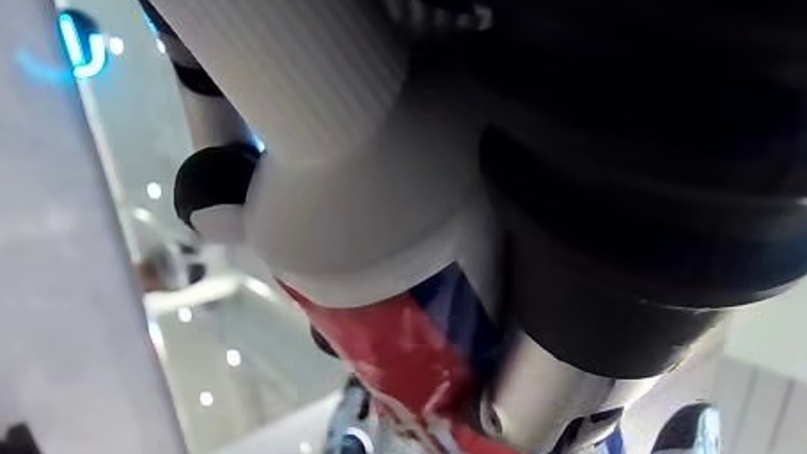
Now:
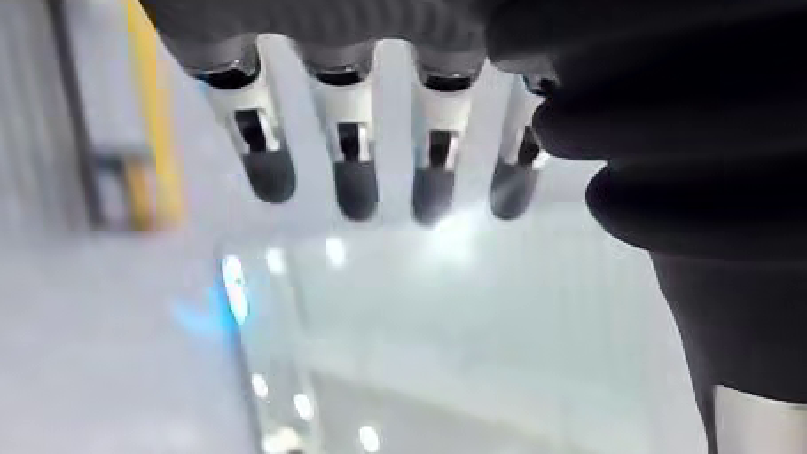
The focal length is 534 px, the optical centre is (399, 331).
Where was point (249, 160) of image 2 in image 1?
moved
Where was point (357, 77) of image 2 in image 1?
moved
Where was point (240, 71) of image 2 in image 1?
on the gripper
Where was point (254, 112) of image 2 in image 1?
moved
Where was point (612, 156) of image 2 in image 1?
on the gripper
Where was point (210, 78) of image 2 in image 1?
on the gripper
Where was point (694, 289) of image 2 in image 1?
on the gripper
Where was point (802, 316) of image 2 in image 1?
on the gripper
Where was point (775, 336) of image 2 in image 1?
on the gripper
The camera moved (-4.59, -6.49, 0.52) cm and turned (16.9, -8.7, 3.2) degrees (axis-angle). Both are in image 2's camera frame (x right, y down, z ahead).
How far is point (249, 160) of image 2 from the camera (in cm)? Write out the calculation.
Match in image 1: it moved, so can't triangulate
Depth by eye ≈ 13.9 cm
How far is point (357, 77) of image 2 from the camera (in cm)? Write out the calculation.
Match in image 1: it moved, so can't triangulate
Depth by eye ≈ 12.7 cm
